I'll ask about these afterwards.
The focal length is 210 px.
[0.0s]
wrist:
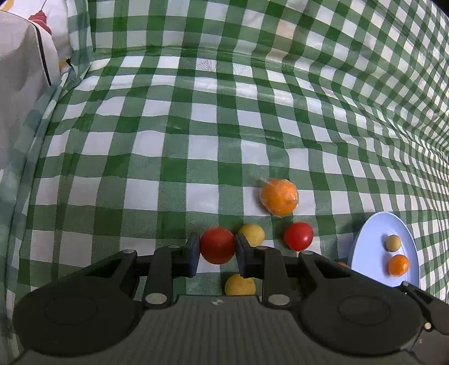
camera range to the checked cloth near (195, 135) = 9.2 inches.
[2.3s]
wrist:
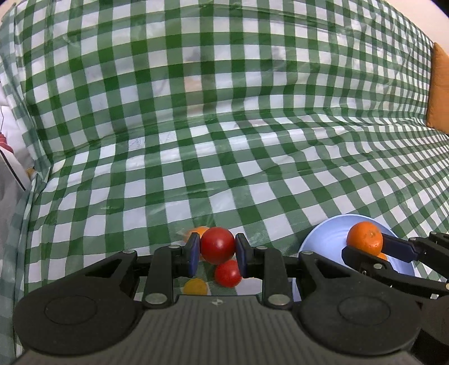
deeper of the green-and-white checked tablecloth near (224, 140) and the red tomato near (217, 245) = The green-and-white checked tablecloth.
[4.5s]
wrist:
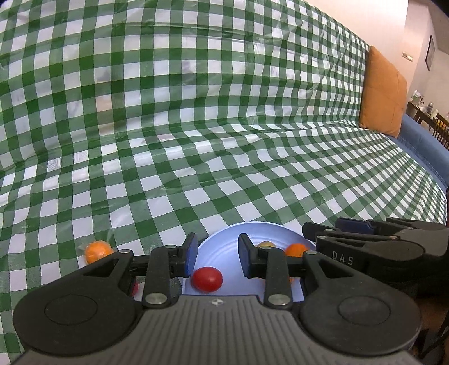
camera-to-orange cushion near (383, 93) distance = 27.1 inches.
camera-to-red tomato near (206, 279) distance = 8.3 inches.
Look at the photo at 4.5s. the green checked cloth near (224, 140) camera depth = 17.4 inches.
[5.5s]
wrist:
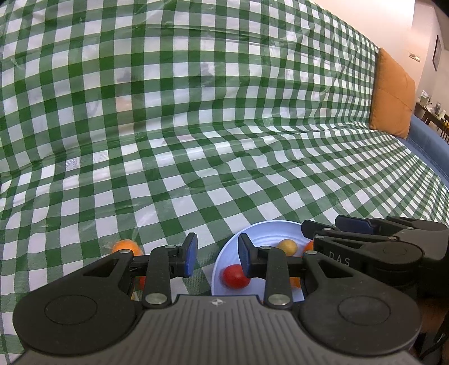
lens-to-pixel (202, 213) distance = 12.1 inches.
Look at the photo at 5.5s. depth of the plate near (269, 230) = 11.2 inches.
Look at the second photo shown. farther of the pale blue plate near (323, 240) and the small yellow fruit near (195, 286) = The pale blue plate.
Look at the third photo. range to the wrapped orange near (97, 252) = 8.0 inches.
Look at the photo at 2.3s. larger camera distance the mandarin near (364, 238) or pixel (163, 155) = Pixel (163, 155).
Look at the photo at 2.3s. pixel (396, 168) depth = 13.6 inches.
